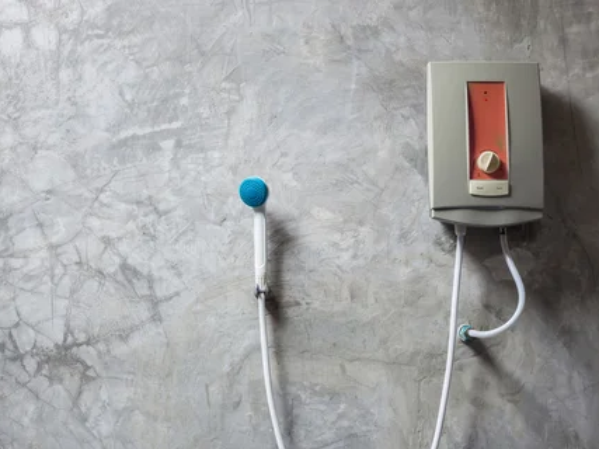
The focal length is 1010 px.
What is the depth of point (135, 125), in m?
2.140
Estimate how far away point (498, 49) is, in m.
2.133
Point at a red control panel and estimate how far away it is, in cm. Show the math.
Position in the image: (487, 128)
Edge pixels: (486, 82), (490, 178)
Size in the image = √((490 − 486)² + (178 − 82)²) = 96 px
Physical size ≈ 19.7 cm
Depth = focal length × physical size / size in the image = 1010 × 19.7 / 96 = 207.3 cm
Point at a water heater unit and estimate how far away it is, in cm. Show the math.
Position in the image: (484, 142)
Edge pixels: (480, 62), (490, 225)
Size in the image = √((490 − 480)² + (225 − 62)²) = 163 px
Physical size ≈ 33.1 cm
Depth = focal length × physical size / size in the image = 1010 × 33.1 / 163 = 205.1 cm
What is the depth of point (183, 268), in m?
2.149
